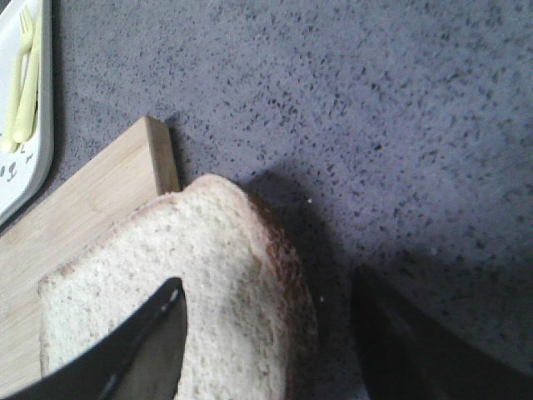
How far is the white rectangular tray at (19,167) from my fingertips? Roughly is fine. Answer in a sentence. Measured from the fingertips, the white rectangular tray is 314 mm away.
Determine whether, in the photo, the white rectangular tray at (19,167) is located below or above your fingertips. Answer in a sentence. The white rectangular tray at (19,167) appears above the fingertips in the photo.
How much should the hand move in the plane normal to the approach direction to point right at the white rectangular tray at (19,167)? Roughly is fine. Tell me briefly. The gripper should go 209 mm left and 32 mm down.
